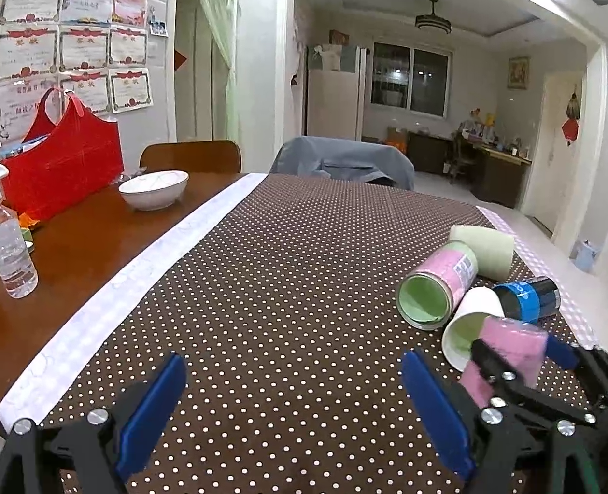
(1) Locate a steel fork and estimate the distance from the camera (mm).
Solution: This image doesn't seem to have a steel fork in it.
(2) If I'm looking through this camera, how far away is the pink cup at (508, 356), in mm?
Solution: 157 mm or so.
